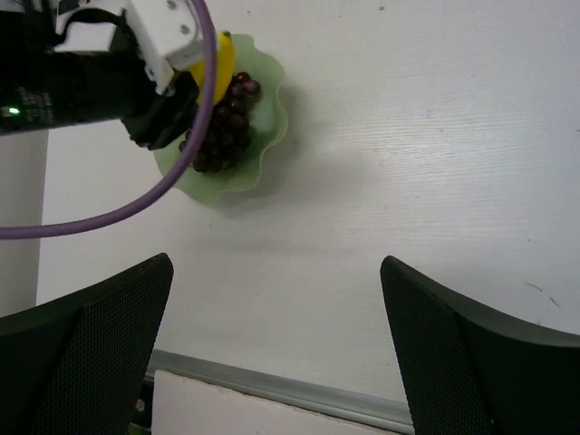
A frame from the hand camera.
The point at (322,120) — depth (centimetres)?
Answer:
Somewhere near 47.0 cm.
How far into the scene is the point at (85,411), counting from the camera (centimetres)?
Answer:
8.8 cm, roughly.
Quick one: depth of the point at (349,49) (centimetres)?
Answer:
About 45.9 cm from the camera.
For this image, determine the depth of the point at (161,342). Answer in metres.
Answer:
0.572 m or so.
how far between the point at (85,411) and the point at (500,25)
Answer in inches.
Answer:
Somewhere around 19.0 in.
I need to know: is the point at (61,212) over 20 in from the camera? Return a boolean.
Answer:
True
